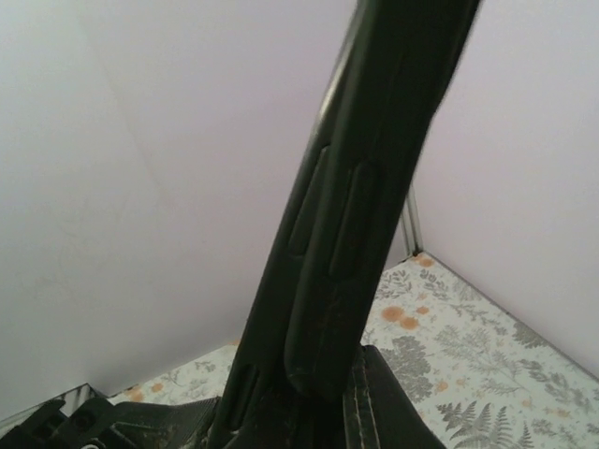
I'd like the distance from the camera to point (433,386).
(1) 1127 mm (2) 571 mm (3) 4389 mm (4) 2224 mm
(2) 571 mm
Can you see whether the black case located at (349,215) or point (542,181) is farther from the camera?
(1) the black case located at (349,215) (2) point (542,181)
(2) point (542,181)
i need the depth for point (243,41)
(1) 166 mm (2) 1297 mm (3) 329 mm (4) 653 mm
(4) 653 mm
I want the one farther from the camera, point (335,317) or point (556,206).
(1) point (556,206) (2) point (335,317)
(1) point (556,206)
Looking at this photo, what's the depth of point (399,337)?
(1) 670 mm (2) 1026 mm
(1) 670 mm
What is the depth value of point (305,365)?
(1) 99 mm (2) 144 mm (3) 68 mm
(3) 68 mm
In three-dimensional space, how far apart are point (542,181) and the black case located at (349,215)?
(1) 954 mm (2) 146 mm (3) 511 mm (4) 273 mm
(3) 511 mm
